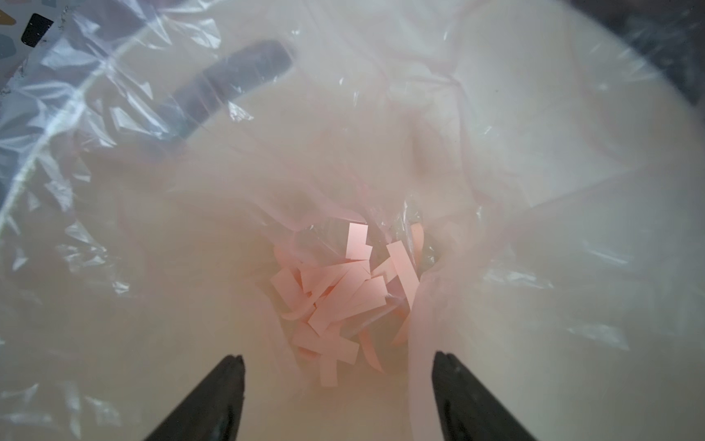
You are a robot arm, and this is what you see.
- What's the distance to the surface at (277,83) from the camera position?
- About 13 cm.
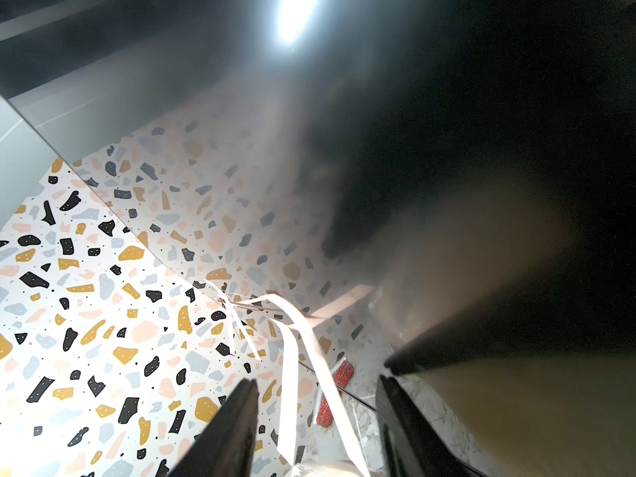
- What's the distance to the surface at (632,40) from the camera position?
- About 3 cm.
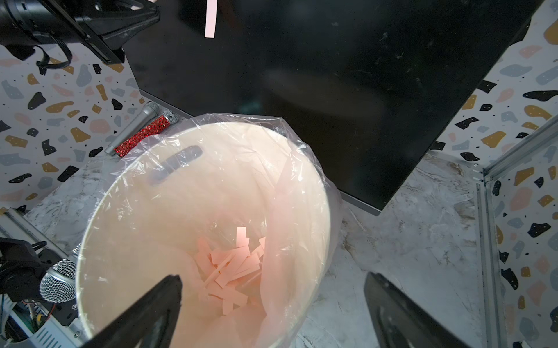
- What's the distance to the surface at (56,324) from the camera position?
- About 41 cm.
